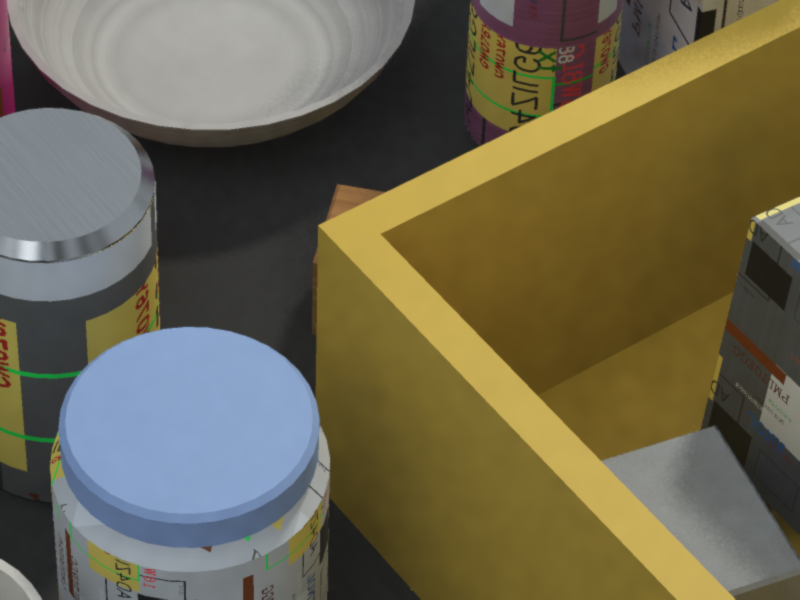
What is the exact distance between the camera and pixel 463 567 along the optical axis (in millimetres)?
1077

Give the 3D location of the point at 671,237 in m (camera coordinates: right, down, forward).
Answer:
(0.090, -0.021, 1.160)

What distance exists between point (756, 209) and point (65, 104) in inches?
10.18

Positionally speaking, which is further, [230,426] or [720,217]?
[720,217]

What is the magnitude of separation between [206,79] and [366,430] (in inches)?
8.72

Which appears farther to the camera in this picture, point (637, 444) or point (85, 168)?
point (637, 444)

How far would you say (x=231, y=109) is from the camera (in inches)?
49.63

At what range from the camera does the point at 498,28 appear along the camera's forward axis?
3.949 feet

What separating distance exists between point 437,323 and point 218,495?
8.6 centimetres

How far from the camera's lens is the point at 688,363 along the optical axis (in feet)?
3.884

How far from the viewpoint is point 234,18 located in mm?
1294

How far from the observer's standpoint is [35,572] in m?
1.118

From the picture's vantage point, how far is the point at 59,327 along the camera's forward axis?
1072 millimetres

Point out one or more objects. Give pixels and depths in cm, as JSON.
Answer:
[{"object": "jar", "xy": [190, 474], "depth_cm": 100.9}]

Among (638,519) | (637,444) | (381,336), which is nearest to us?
(638,519)

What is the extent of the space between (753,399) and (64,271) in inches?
8.97

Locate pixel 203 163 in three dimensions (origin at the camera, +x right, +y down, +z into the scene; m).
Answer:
(-0.070, -0.049, 1.247)

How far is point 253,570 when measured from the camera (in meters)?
1.017
